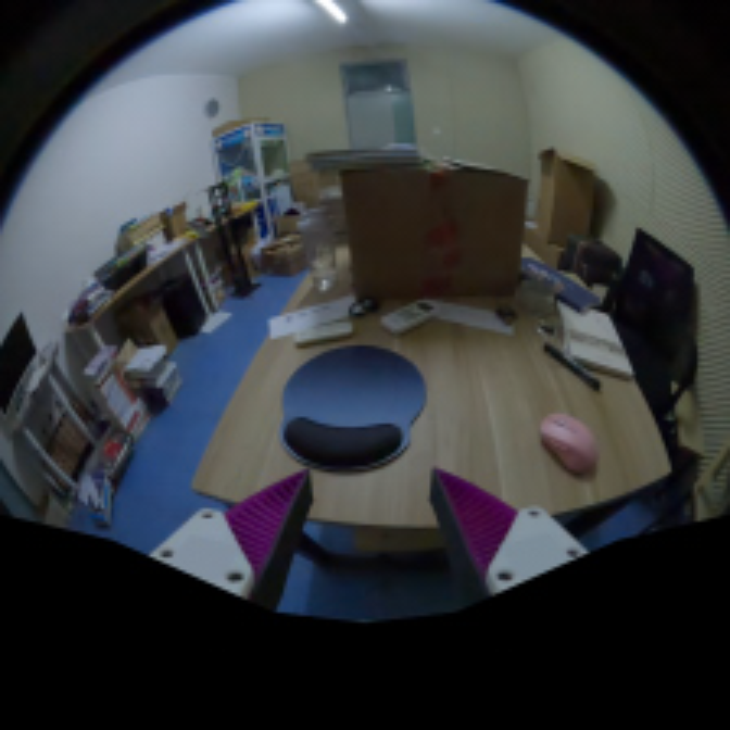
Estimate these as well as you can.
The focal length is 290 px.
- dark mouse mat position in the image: column 347, row 405
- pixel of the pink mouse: column 571, row 444
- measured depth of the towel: not in view
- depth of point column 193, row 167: 2122 mm
